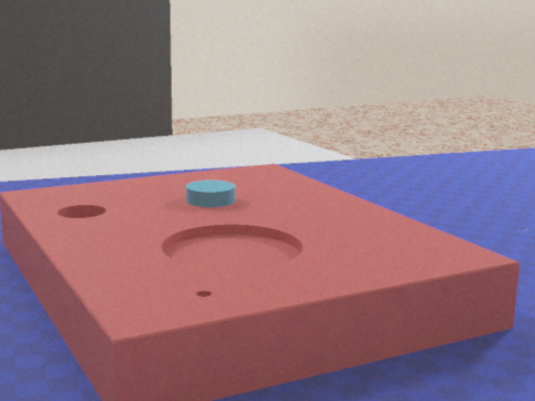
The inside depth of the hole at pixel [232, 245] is 0.4 cm.
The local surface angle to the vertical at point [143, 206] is 90 degrees.
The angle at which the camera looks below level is 15 degrees.
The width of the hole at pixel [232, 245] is 4.7 cm.
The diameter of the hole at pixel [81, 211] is 1.9 cm.
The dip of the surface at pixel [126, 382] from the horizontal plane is 90 degrees.
